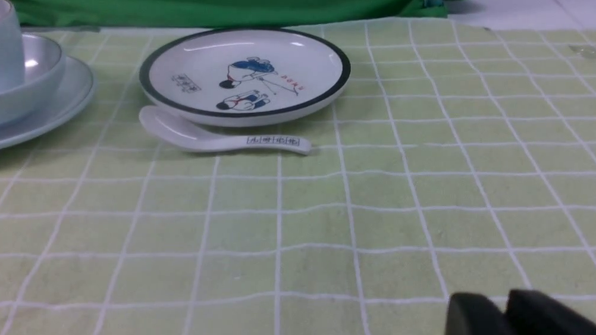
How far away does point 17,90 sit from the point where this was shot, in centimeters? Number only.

38.7

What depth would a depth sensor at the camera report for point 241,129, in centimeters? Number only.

43.3

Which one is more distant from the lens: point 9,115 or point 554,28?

point 554,28

